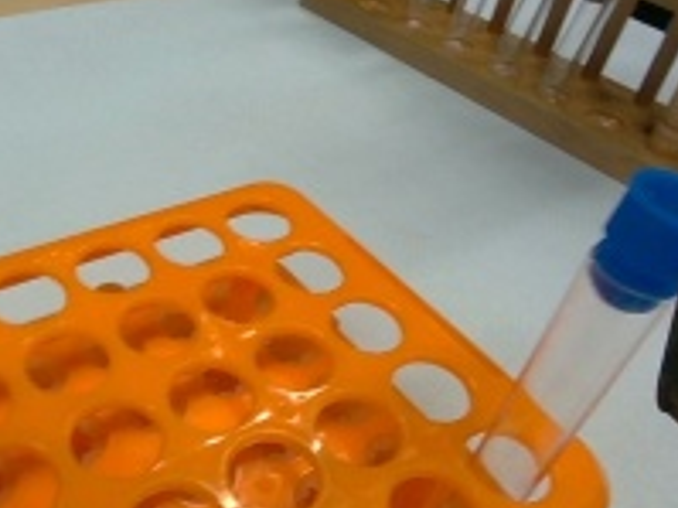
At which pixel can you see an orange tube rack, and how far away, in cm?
[219, 424], 15.4 cm

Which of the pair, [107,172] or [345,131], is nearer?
[107,172]

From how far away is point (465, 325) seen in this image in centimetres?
26.6

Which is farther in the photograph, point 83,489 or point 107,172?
point 107,172

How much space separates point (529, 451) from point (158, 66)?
0.281 metres

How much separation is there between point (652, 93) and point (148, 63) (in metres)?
0.257

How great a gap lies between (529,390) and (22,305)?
0.157 m

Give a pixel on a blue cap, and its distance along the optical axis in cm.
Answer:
(669,230), 11.2 cm

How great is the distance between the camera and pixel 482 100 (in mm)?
397

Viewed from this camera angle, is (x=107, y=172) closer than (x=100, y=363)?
No

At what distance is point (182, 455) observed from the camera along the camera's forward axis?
0.471ft

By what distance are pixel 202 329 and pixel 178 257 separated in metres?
0.095

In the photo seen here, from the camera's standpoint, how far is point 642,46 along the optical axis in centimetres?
49.9

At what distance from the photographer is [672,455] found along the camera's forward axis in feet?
0.793

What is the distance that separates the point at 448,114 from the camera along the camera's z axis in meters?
0.384

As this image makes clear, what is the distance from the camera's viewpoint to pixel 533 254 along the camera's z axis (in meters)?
0.307

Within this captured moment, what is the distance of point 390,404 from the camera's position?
16.6 cm

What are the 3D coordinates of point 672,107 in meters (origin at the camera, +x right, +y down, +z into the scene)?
(0.147, -0.066, 0.355)

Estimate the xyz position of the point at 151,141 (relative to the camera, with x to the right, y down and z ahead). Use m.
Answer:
(-0.081, -0.049, 0.311)
